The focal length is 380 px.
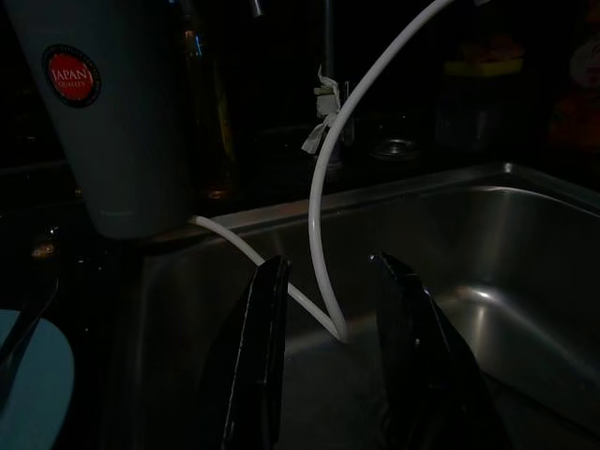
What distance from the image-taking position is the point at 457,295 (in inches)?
21.31

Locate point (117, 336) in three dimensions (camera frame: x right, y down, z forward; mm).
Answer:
(-133, 84, 273)

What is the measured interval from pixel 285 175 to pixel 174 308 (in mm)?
213

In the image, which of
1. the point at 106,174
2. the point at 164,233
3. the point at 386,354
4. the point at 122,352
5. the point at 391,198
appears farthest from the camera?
the point at 391,198

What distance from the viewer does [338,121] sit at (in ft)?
1.142

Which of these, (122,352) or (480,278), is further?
(480,278)

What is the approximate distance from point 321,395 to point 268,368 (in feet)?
1.357

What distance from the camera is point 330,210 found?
17.48 inches

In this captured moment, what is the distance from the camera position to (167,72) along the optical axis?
1.079 feet

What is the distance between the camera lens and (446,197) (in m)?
0.485

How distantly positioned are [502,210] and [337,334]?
0.957ft

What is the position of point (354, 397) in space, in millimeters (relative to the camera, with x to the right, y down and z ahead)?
(60, 206, 441)

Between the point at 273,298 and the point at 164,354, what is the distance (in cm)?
27.4

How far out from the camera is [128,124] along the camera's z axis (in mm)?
313

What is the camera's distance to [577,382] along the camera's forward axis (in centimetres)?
43.6

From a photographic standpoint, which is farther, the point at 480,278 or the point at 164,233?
the point at 480,278

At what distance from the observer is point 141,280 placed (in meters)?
0.353

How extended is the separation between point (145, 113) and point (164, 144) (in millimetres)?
33

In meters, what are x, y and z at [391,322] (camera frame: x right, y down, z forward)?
(0.021, 0.024, 0.089)

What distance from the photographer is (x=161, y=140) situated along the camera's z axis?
338mm

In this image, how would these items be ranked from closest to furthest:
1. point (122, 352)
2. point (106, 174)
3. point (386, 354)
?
point (386, 354) → point (122, 352) → point (106, 174)

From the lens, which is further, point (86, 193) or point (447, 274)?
point (447, 274)

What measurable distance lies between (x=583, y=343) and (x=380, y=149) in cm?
34.0
